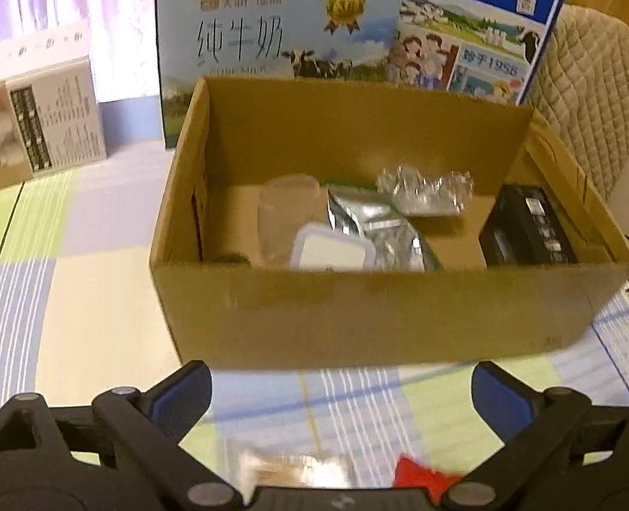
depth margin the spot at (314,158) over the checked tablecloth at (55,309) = 3.8 inches
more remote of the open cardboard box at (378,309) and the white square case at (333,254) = The white square case
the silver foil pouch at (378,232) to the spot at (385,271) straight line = 5.7 inches
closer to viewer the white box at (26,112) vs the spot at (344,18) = The white box at (26,112)
